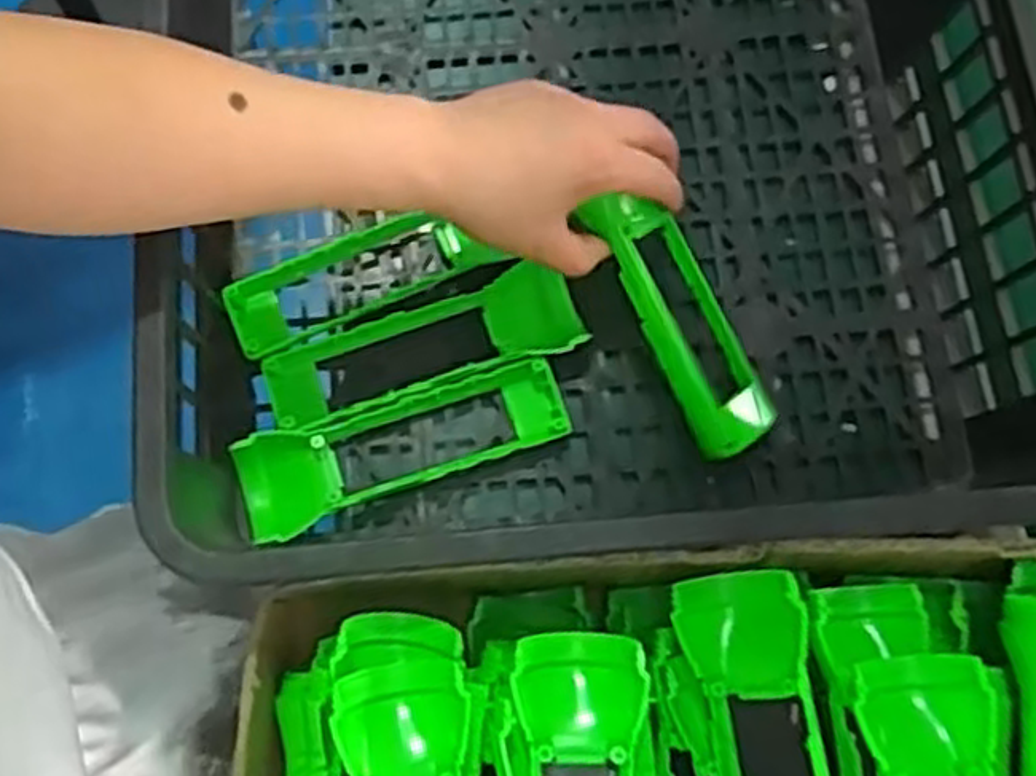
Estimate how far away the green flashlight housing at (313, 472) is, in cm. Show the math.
Edge pixels: (242, 501), (561, 393)
True size ≈ 16.8 cm
Size in the image = √((561 - 242)² + (501 - 393)²) = 337 px
Focal length ≈ 1060 px
Depth = focal length × true size / size in the image = 1060 × 16.8 / 337 = 52.8 cm
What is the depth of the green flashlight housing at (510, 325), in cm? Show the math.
Edge pixels: (266, 388), (572, 298)
True size ≈ 16.4 cm
Size in the image = √((572 - 266)² + (388 - 298)²) = 319 px
Depth = focal length × true size / size in the image = 1060 × 16.4 / 319 = 54.5 cm
